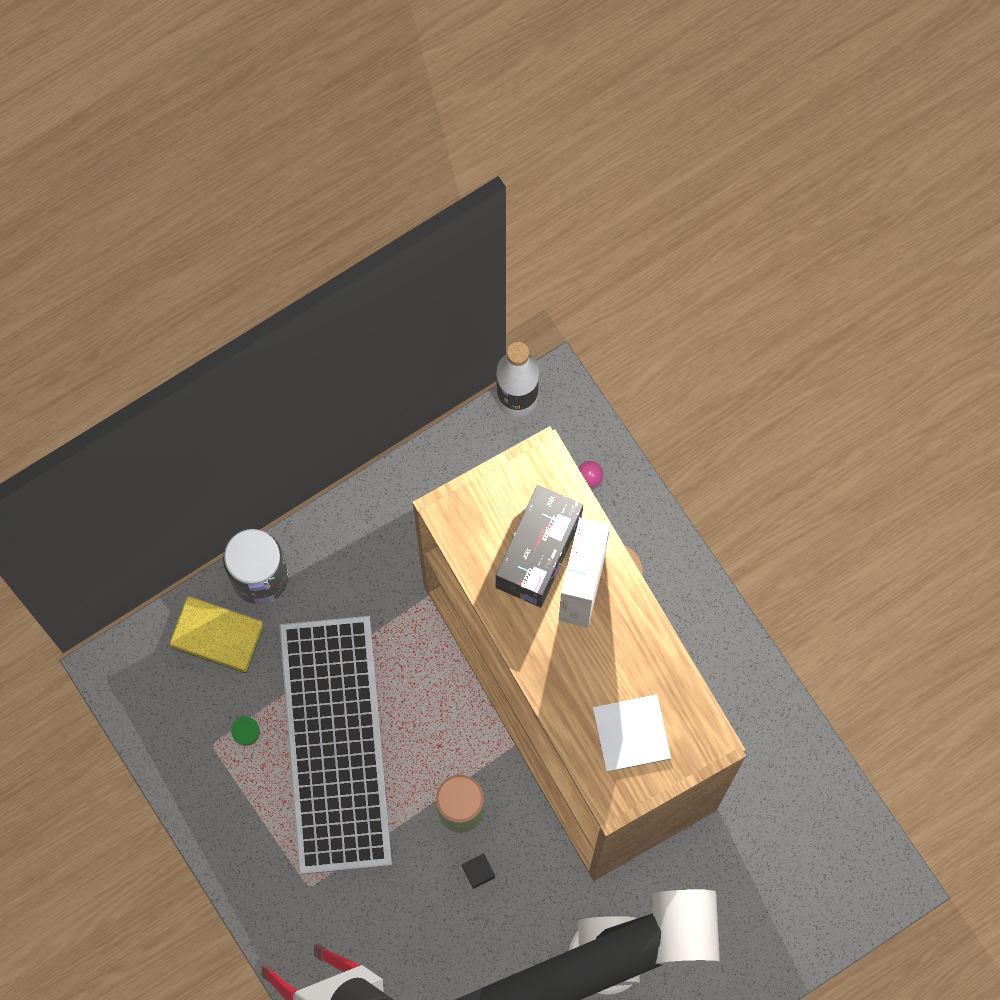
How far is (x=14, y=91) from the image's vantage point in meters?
5.066

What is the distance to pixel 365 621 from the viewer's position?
13.451 ft

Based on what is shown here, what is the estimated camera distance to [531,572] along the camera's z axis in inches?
138.79

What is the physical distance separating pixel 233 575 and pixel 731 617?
2.353ft

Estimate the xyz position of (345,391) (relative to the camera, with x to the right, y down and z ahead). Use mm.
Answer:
(-240, -168, 4448)

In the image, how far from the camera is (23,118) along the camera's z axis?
16.583ft

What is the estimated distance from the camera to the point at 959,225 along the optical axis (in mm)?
5004

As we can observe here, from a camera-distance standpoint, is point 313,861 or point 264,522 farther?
point 264,522

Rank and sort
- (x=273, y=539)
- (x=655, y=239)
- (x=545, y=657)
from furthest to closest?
(x=655, y=239)
(x=273, y=539)
(x=545, y=657)

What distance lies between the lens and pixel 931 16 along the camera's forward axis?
16.722ft

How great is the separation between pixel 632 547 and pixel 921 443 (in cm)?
95.1

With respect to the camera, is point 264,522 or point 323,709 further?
point 264,522

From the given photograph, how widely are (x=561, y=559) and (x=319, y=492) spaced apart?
137.4 centimetres

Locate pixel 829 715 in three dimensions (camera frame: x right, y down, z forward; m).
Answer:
(0.552, 0.361, 4.799)

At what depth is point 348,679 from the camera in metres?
4.077

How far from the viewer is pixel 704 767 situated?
139.52 inches

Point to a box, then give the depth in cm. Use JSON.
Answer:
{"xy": [583, 572], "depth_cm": 342.9}

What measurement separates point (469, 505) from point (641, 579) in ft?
0.776
